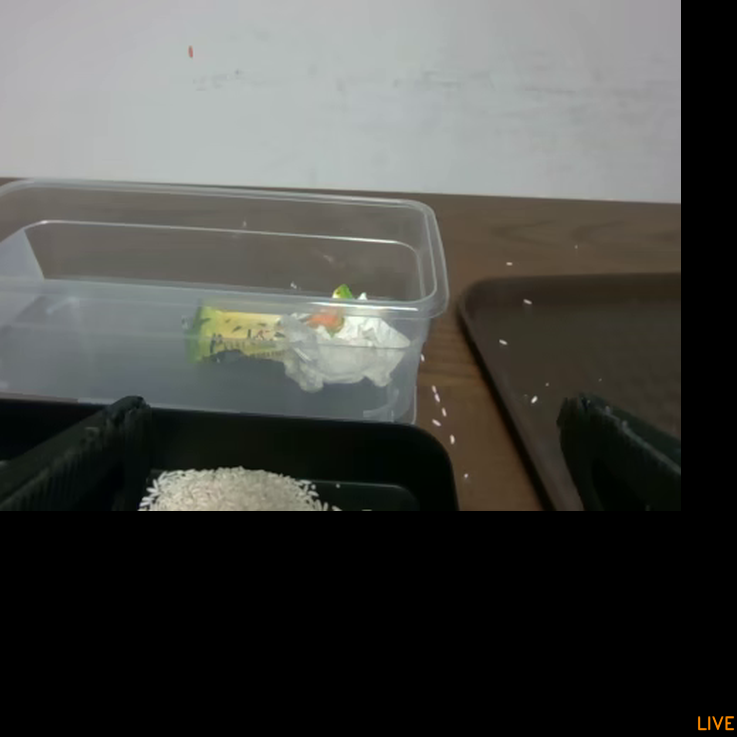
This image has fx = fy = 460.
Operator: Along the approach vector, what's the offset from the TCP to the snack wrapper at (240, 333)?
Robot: 13.5 cm.
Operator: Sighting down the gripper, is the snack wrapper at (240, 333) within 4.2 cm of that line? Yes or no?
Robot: no
